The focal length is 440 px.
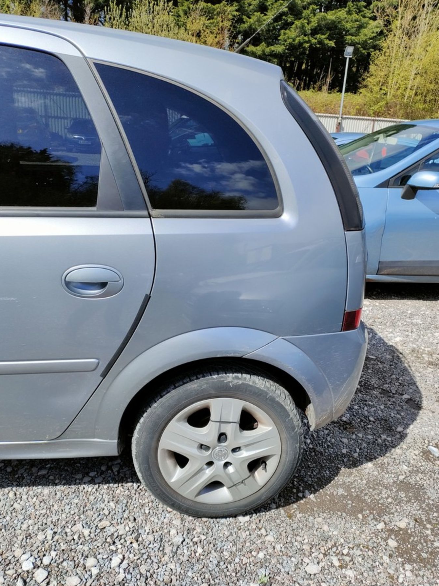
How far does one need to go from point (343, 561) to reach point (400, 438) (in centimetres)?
93

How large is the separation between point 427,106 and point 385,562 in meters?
22.0

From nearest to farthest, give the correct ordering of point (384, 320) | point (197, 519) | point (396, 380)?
point (197, 519)
point (396, 380)
point (384, 320)

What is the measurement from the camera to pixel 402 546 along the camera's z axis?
1830 millimetres

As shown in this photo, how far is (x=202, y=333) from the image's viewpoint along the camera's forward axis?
5.22 feet

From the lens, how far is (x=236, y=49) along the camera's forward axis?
263 centimetres

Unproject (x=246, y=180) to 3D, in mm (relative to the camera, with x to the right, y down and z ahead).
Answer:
(99, -407, 1600)

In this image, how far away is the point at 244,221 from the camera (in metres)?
1.58

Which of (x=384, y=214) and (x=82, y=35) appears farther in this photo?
(x=384, y=214)

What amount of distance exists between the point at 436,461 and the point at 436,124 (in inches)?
136

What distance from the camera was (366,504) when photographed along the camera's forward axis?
2019mm

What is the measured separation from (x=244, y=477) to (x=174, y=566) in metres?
0.42

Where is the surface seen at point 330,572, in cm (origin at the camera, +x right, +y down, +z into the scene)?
(43, 108, 171)

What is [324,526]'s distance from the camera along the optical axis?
6.22ft

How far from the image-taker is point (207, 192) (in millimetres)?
1579

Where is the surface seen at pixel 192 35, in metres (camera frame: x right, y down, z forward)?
(-1.34, -12.92, 22.21)

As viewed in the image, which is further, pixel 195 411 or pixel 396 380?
pixel 396 380

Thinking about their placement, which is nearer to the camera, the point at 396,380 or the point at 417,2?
the point at 396,380

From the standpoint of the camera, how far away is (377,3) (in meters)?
28.8

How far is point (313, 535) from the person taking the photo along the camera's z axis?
1.85 meters

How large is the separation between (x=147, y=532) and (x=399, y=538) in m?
1.06

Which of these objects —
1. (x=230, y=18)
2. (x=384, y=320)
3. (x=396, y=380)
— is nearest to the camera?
(x=396, y=380)

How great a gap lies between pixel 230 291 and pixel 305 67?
1350 inches
